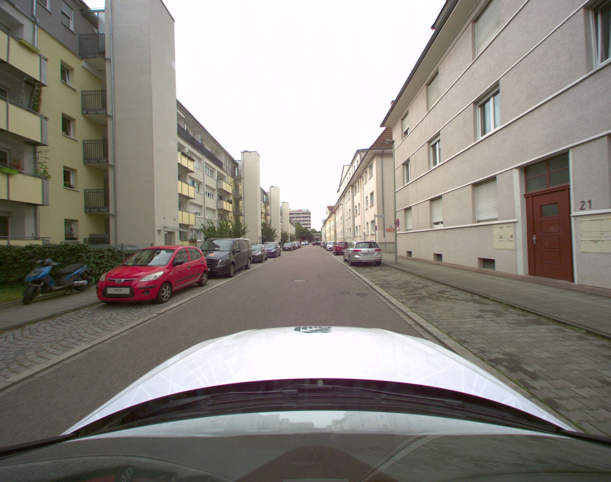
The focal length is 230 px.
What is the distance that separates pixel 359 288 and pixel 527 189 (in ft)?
19.0

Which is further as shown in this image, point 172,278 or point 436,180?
point 436,180

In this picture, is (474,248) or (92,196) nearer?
(474,248)

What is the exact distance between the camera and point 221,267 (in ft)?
33.4

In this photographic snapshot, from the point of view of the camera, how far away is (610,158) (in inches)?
188

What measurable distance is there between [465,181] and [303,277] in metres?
7.52

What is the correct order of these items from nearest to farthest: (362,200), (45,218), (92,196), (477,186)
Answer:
(477,186) → (45,218) → (92,196) → (362,200)

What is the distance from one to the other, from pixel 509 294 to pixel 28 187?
57.9ft

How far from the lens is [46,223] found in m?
11.1

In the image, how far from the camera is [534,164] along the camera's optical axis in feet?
22.6

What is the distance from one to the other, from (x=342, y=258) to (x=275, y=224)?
1752 inches

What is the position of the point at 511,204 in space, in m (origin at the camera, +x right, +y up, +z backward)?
(6.22, 1.06, -7.06)

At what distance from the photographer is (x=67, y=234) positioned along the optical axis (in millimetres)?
12231

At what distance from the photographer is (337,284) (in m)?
7.68

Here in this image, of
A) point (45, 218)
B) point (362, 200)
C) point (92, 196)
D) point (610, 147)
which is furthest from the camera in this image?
point (362, 200)

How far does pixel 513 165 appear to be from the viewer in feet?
22.7

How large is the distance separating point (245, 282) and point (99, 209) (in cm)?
1068

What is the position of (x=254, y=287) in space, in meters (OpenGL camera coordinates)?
(-1.89, -1.62, -7.89)

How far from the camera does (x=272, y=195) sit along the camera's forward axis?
201ft

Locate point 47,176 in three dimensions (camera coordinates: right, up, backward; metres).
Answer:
(-12.05, 2.85, -10.51)

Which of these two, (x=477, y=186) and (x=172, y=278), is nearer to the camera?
(x=172, y=278)

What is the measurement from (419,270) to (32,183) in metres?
17.1

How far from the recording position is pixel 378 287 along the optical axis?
7.04m
